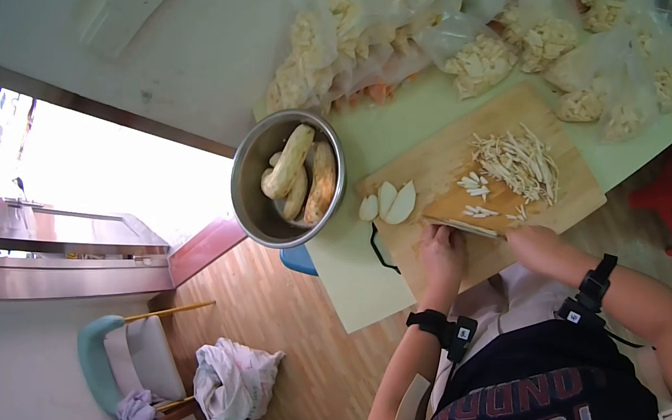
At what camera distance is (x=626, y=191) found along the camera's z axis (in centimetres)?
84.0

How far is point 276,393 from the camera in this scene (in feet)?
4.965

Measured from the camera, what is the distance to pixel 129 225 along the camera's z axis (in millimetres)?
2135

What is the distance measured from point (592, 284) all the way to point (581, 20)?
514 millimetres

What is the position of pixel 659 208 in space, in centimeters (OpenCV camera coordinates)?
(110.0, 0.5, 73.6)

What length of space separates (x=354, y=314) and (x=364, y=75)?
454 mm

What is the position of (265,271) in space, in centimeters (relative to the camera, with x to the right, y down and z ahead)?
(-34.5, 29.3, 156.7)

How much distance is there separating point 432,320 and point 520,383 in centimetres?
21.6

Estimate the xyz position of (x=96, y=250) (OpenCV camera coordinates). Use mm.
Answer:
(-1730, 294, 1907)

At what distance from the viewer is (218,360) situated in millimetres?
1341

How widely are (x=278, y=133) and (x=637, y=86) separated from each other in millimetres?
710

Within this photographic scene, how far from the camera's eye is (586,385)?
0.189m

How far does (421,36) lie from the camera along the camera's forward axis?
485mm

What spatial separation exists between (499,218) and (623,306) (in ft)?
0.906

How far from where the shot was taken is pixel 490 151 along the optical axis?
0.509 metres

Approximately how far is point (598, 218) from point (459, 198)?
0.815m

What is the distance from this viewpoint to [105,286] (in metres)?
1.814

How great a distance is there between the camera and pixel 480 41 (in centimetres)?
50.8
